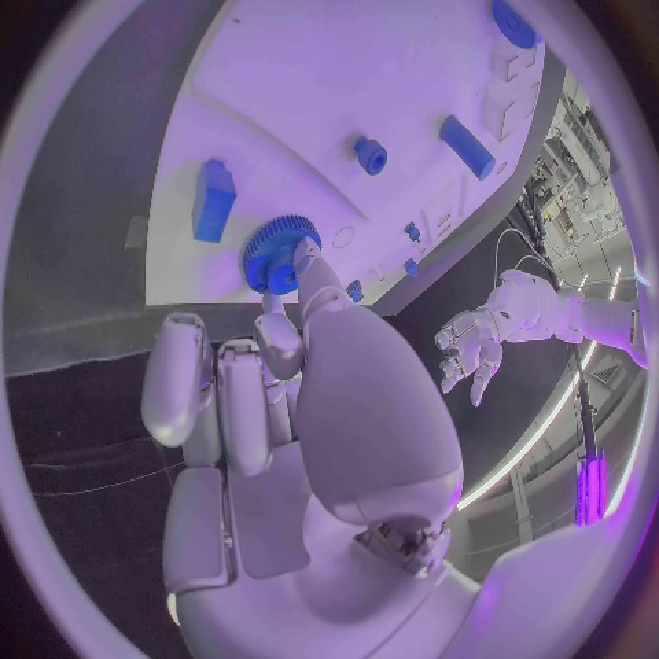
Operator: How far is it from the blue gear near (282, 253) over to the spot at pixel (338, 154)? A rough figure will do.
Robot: roughly 6 centimetres
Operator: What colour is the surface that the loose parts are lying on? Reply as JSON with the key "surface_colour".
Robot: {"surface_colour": "pale purplish white"}
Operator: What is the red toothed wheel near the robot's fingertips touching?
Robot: It's blue, not red; a robot finger touches it.
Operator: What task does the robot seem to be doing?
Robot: It seems to be picking up or handling a toothed part from a table.
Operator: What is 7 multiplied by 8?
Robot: 56
